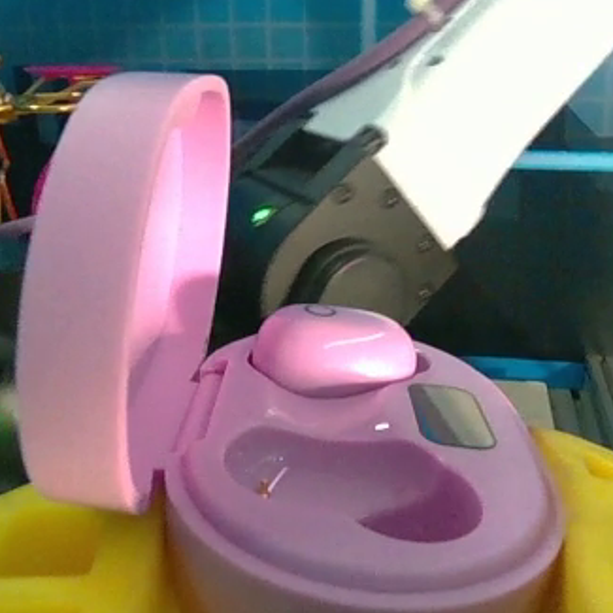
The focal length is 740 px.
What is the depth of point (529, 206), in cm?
73.7
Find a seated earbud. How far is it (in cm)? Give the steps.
Pixel: (319, 349)
Endpoints: (253, 350), (415, 350)
Span in pixels = 415 − 253 = 162 px
Actual span ≈ 2.0 cm
Distance from the camera = focal length × actual span ÷ span in pixels = 740 × 2.0 ÷ 162 = 9.1 cm
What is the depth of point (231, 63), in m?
0.751
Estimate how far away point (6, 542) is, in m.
0.066
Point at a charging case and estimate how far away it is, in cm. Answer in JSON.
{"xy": [347, 551], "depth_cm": 5.8}
